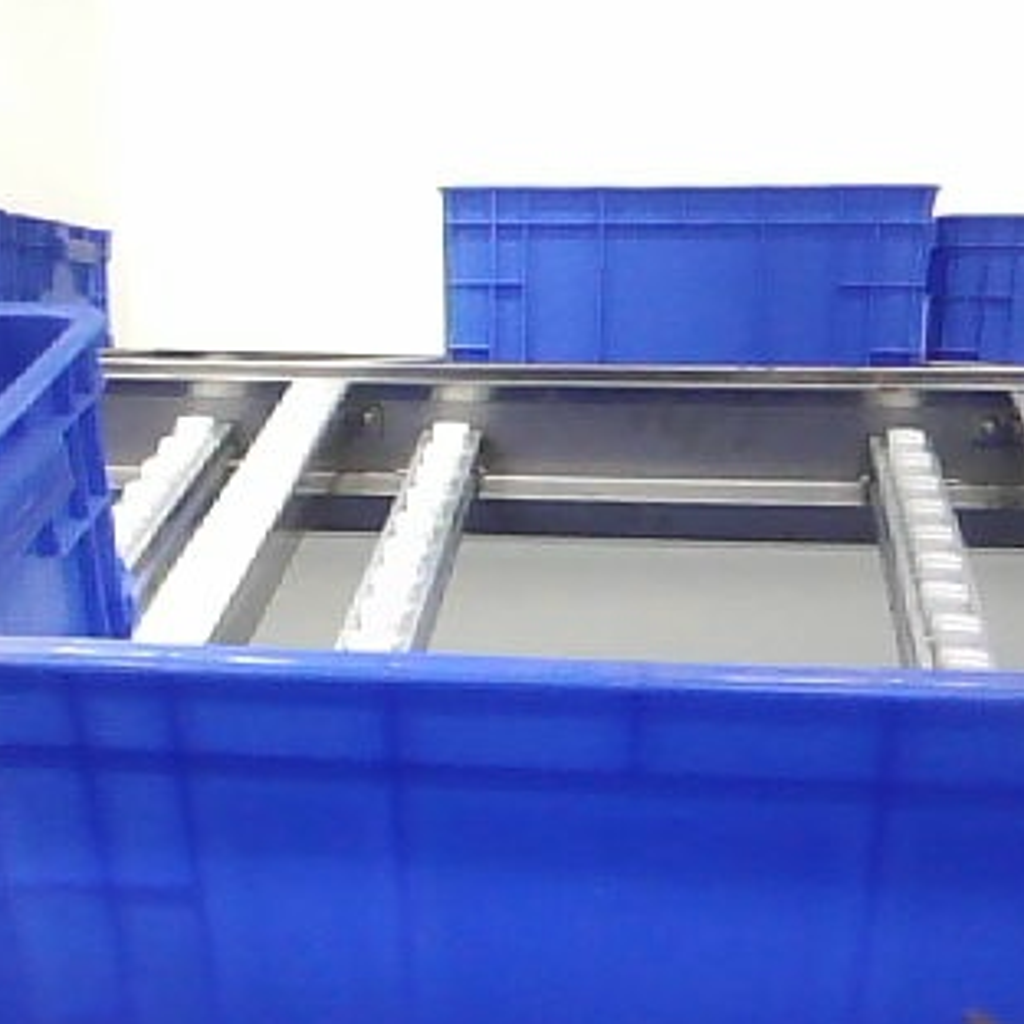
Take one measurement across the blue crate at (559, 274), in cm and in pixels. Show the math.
Physical size ~ 39.0 cm
Opposite edges: (448, 275), (923, 275)
Size in pixels = 923 - 448 = 475 px
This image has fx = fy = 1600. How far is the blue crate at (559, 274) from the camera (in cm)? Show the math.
Depth = focal length * physical size / size in pixels = 1600 * 39.0 / 475 = 131.4 cm
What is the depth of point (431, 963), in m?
0.494
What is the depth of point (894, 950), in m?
0.468
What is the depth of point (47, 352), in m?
0.677
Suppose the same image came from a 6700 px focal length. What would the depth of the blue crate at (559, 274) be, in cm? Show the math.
Depth = focal length * physical size / size in pixels = 6700 * 39.0 / 475 = 550.1 cm
